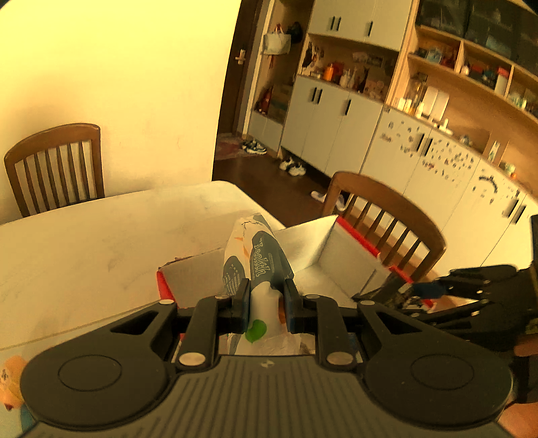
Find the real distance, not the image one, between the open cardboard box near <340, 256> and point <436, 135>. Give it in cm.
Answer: 156.2 cm.
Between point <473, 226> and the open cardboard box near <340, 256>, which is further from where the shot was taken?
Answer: Point <473, 226>.
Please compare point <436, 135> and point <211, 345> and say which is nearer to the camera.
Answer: Point <211, 345>.
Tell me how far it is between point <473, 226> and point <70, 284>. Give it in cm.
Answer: 195.1 cm.
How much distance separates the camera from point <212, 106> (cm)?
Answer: 113.2 cm.
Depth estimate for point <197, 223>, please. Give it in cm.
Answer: 47.1 cm.
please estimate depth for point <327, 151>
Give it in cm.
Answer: 214.2 cm.
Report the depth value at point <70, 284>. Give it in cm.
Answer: 29.1 cm.
